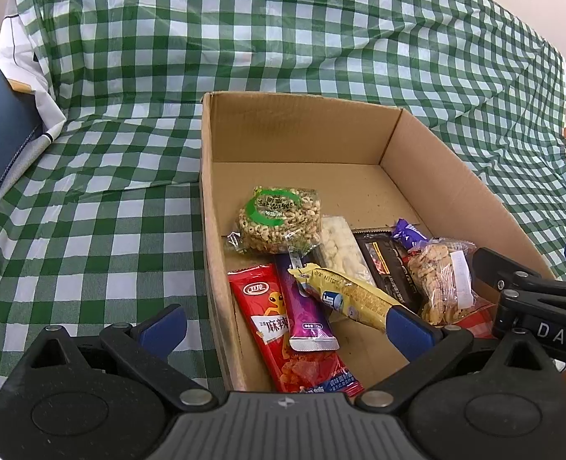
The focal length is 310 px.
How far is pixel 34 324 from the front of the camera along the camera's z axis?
0.723ft

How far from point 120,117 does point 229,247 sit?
0.40 m

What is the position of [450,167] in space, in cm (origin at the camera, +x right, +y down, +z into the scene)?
(20.2, -7.7, 32.8)

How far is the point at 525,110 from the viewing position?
725mm

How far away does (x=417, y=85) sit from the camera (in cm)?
59.6

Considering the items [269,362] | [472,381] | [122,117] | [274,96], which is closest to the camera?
[472,381]

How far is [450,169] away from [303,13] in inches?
16.91

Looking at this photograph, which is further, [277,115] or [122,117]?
[122,117]

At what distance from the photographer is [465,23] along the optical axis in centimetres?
55.9

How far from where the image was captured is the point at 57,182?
35.2 cm

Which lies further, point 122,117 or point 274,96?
point 122,117

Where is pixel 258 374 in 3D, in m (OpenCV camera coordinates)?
(-0.019, 0.111, 0.219)

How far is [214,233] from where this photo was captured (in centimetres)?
18.0

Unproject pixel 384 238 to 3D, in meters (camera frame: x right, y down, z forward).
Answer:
(0.111, 0.010, 0.326)

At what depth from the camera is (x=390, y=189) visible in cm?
42.2

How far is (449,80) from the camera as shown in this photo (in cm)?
60.6

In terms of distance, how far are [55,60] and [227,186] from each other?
0.42 metres

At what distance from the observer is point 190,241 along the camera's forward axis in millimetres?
338

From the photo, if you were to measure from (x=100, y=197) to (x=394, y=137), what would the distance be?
1.391ft

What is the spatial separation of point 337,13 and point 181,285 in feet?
1.91

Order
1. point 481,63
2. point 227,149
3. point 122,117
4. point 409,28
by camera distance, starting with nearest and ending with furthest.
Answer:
point 227,149 → point 122,117 → point 409,28 → point 481,63

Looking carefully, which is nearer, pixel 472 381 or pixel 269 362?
pixel 472 381

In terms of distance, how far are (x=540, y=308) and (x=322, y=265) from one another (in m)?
0.20
